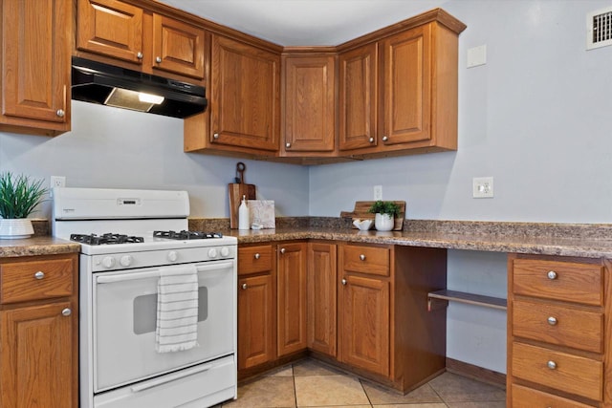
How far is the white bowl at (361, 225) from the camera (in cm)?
268.2
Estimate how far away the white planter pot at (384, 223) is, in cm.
262.7
